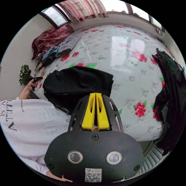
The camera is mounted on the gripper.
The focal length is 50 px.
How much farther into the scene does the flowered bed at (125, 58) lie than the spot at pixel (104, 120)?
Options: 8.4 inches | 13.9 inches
8.4 inches

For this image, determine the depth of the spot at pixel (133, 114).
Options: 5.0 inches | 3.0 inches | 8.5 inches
8.5 inches

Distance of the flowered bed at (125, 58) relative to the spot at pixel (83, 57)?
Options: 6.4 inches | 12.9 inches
12.9 inches

